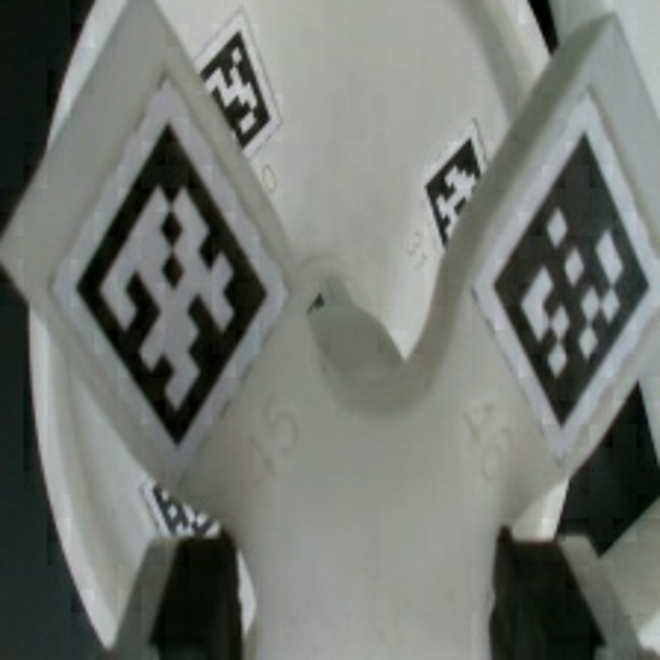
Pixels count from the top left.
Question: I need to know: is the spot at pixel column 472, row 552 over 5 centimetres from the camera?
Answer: yep

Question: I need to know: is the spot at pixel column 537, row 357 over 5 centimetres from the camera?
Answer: yep

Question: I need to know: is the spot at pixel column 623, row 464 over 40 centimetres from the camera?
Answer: nope

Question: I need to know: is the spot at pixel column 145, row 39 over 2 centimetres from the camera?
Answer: yep

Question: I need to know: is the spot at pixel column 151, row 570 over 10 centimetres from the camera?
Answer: nope

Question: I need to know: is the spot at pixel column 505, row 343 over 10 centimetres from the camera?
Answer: nope

